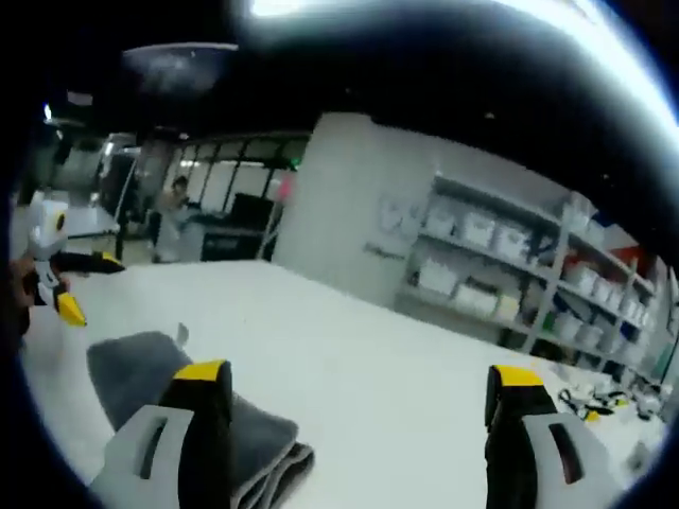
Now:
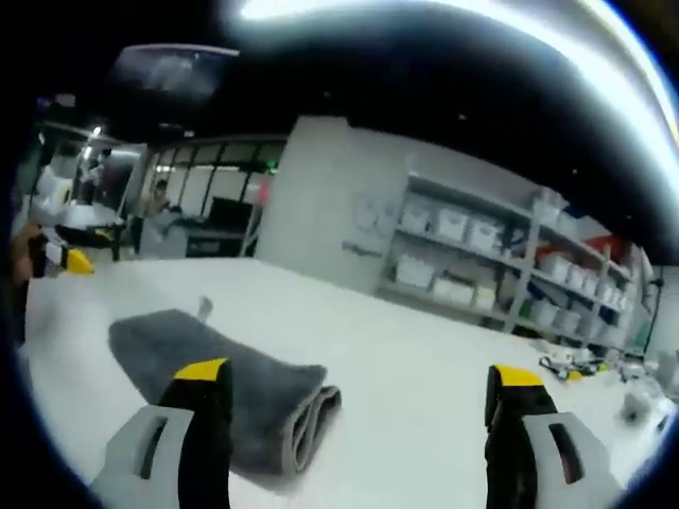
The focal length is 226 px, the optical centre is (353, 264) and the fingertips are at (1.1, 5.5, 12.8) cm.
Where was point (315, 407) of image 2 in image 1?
[276, 475]
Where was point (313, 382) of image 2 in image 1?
[283, 440]
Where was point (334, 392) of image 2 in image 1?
[306, 455]
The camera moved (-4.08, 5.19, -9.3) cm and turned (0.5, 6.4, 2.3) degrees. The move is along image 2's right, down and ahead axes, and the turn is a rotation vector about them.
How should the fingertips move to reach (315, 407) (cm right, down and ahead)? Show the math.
Same point in image 1: (276, 475)
Lens distortion: too large to triangulate
Estimated depth: about 22.4 cm
Right of the camera: about -4.5 cm
Down from the camera: about 16.9 cm
Offset = (right, down, depth) - fingertips = (-4.5, 16.9, 22.4) - (1.1, 5.5, 12.8) = (-5.6, 11.4, 9.6) cm
Would closing now pinch that exact spot? no
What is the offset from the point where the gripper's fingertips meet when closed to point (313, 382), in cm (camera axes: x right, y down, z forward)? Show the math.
Same point in image 1: (283, 440)
Lens distortion: too large to triangulate
Estimated depth: about 25.7 cm
Right of the camera: about -5.1 cm
Down from the camera: about 15.1 cm
Offset = (right, down, depth) - fingertips = (-5.1, 15.1, 25.7) - (1.1, 5.5, 12.8) = (-6.2, 9.6, 12.9) cm
Would closing now pinch that exact spot? no
